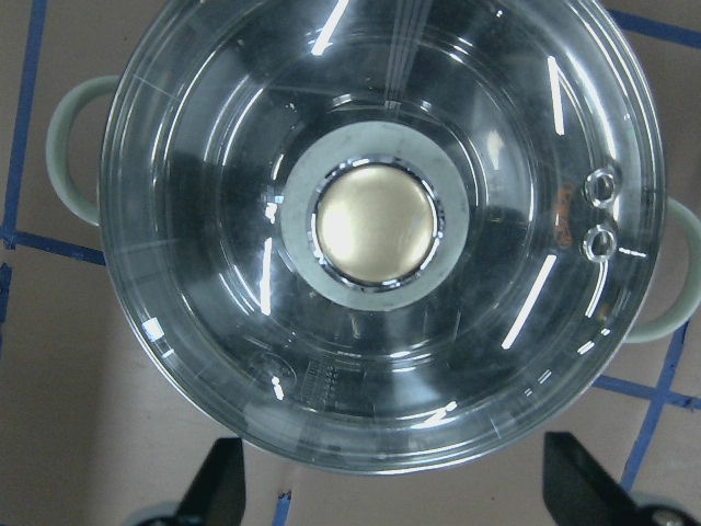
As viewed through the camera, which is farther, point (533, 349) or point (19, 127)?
point (19, 127)

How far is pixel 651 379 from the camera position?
364 mm

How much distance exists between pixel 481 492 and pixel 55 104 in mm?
413

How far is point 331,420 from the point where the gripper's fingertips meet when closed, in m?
0.088

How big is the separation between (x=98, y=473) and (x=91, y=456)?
0.049 feet

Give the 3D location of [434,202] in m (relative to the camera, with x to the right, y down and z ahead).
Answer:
(0.027, -0.020, 0.168)

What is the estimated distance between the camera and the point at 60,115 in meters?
0.232

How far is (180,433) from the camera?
383mm

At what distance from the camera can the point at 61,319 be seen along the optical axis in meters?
0.373

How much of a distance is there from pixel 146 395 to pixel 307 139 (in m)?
0.228

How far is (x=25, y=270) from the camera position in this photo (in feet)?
1.206

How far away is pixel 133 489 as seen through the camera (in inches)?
15.45

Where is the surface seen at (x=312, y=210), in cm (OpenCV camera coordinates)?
(-1.4, -1.8, 17.3)

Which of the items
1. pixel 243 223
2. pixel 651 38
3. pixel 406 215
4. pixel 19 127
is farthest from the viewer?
pixel 19 127

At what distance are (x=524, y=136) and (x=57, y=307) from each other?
13.31 inches

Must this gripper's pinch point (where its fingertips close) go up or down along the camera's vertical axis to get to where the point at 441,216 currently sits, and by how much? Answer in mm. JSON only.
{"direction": "up", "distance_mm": 73}

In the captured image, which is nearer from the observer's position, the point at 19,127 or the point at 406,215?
the point at 406,215

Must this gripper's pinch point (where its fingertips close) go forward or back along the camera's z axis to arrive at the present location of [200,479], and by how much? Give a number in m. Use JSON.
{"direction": "back", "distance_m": 0.038}

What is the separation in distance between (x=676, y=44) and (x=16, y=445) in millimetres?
551

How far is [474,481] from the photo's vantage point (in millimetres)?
381

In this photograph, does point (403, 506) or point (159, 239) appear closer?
point (159, 239)

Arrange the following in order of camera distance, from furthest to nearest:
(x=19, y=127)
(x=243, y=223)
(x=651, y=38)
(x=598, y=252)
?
(x=19, y=127) > (x=651, y=38) > (x=243, y=223) > (x=598, y=252)

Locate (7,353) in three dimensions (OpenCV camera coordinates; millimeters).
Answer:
(-258, 67, 378)

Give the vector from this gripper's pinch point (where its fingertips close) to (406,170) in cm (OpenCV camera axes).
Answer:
(0.6, -8.8, 0.8)

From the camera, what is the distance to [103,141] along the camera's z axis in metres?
0.223

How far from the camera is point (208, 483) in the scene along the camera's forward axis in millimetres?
120

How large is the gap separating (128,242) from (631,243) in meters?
0.224
